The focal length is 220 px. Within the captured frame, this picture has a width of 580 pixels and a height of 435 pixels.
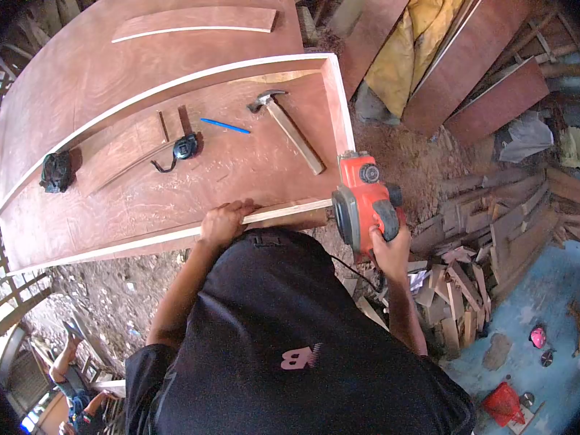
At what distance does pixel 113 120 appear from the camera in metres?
0.445

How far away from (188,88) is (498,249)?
240.5 centimetres

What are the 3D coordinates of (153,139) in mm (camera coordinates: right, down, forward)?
(-346, -197, 461)

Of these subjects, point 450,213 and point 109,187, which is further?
point 450,213

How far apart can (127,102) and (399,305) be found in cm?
78.9

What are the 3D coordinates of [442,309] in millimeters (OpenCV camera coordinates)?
(1289, 784, 1445)

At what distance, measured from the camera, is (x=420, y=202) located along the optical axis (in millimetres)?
1667

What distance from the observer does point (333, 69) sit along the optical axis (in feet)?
1.457

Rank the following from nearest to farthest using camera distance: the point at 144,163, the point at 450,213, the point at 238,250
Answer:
the point at 238,250 < the point at 144,163 < the point at 450,213

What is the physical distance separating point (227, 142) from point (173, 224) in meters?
0.280

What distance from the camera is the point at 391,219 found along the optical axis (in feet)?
1.243

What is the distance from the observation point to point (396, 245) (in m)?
0.375

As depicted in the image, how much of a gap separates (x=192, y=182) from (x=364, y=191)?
0.435m

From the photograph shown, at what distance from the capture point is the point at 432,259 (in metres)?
1.557

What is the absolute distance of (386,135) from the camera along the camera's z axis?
4.765ft

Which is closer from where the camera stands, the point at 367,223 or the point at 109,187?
the point at 367,223

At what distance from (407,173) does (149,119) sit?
175.2cm

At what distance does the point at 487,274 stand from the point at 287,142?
2.073 meters

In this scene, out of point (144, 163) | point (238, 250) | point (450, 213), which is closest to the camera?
point (238, 250)

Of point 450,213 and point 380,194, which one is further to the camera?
point 450,213

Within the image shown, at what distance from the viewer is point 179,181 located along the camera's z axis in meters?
0.552

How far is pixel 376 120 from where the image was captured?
54.69 inches

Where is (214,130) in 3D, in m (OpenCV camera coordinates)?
(-0.199, -0.228, 0.529)
